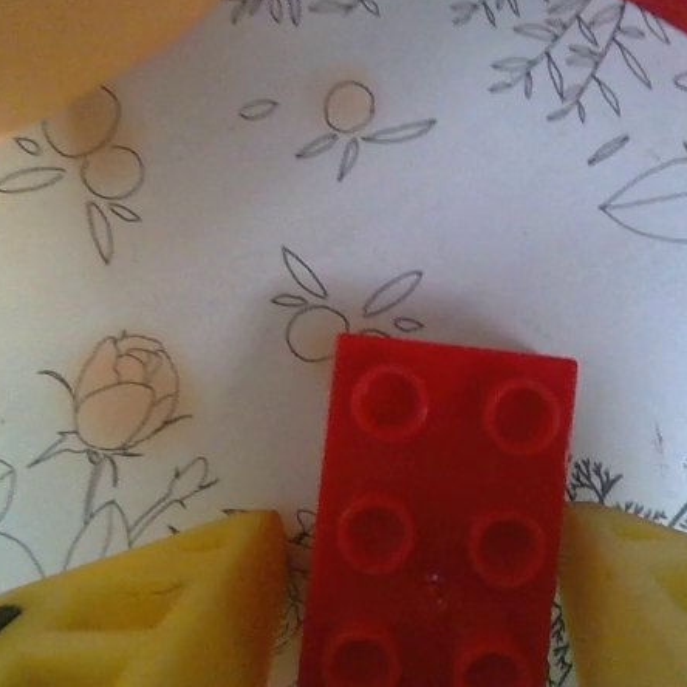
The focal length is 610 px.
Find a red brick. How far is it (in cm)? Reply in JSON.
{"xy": [443, 485], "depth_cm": 7.6}
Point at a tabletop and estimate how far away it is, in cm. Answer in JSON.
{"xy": [556, 223], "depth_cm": 9.7}
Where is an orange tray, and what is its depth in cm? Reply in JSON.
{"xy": [47, 23], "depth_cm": 7.0}
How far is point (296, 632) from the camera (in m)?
0.09
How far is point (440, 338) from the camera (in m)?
0.10
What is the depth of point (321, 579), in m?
0.08
